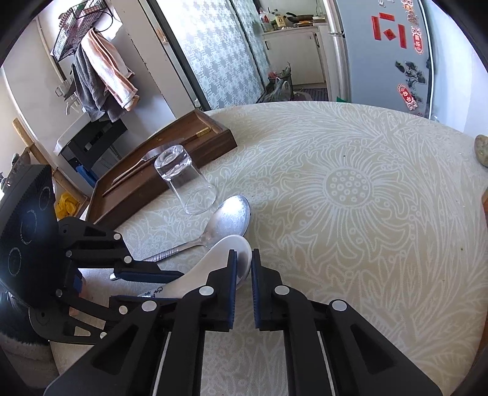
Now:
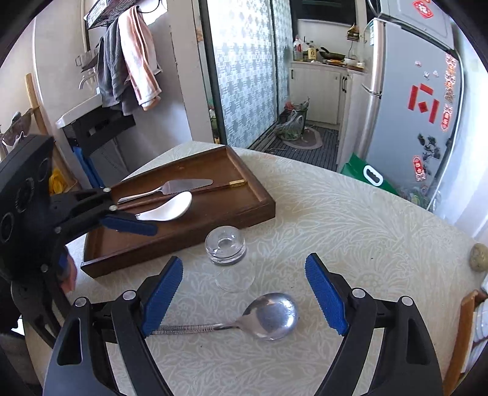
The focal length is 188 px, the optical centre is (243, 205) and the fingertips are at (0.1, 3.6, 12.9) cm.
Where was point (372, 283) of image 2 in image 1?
[348, 178]
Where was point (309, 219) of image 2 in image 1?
[270, 139]
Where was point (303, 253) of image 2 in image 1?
[264, 165]
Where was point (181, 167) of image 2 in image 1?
[159, 139]
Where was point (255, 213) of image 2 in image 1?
[214, 145]
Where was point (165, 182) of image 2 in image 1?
[146, 152]
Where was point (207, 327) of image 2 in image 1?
[173, 250]
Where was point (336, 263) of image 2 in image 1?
[301, 166]
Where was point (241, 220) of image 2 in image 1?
[203, 154]
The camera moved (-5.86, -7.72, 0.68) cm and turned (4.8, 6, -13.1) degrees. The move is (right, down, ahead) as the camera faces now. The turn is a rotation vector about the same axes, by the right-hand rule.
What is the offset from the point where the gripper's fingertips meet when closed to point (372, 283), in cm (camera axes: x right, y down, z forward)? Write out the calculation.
Match in image 1: (348, 178)
Lens distortion: too large to triangulate
Depth ≈ 15.8 cm
Right of the camera ≈ 14.3 cm
Down from the camera ≈ 8.6 cm
Offset = (right, down, depth) − fingertips = (14.3, 8.6, 15.8) − (0.1, 3.6, 12.9) = (14.2, 5.0, 2.9) cm
Would the fingertips close on that exact spot? no
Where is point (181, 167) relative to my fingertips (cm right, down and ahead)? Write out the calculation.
Match in image 1: (159, 139)
Lens distortion: too large to triangulate
Depth ≈ 32.3 cm
Right of the camera ≈ -11.4 cm
Down from the camera ≈ -7.0 cm
Offset = (right, down, depth) − fingertips = (-11.4, -7.0, 32.3) − (0.1, 3.6, 12.9) = (-11.5, -10.6, 19.4) cm
Would the fingertips close on that exact spot? no
